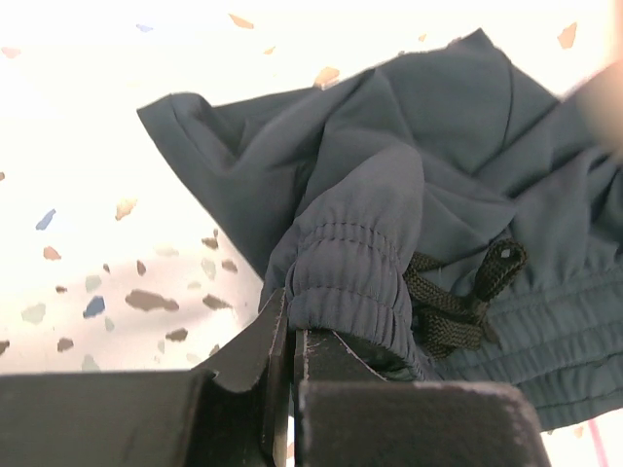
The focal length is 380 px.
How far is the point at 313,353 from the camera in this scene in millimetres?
85

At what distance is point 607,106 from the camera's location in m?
0.22

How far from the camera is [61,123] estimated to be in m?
0.21

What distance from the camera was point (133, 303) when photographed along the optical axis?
229 millimetres

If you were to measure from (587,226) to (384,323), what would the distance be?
157 millimetres

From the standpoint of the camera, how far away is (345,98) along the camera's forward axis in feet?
0.66

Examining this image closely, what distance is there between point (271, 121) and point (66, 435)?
186mm

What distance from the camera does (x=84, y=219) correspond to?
0.22 metres

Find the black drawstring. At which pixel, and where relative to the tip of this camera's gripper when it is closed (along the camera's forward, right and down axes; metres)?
(457, 306), offset (0.051, 0.082, 0.013)

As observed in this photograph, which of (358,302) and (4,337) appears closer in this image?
(358,302)

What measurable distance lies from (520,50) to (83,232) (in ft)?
0.94

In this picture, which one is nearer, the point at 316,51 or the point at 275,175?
the point at 275,175

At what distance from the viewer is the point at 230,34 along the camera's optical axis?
0.713 feet

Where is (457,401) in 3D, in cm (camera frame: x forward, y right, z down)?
(3.2, 1.2, 1.4)

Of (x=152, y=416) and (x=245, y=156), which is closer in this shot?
(x=152, y=416)

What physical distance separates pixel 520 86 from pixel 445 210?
0.08 meters

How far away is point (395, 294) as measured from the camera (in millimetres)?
129

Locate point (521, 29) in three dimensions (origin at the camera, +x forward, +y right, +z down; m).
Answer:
(0.231, 0.125, -0.127)
